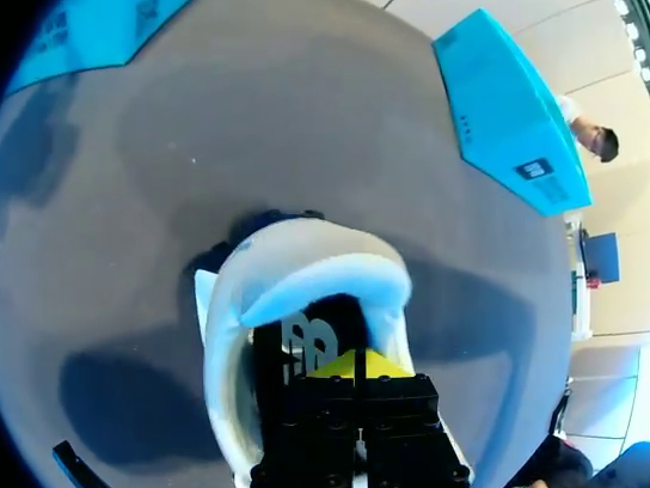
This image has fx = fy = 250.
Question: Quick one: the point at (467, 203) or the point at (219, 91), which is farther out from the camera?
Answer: the point at (467, 203)

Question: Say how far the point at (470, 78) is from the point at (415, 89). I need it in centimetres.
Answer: 10.1 cm

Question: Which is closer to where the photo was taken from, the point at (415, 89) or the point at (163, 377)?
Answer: the point at (163, 377)

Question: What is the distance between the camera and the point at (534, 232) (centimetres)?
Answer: 37.2 cm

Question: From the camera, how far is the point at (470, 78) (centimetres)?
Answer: 27.0 cm

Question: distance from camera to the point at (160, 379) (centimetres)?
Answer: 11.9 cm

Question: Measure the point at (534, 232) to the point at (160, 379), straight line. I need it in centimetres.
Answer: 59.1 cm

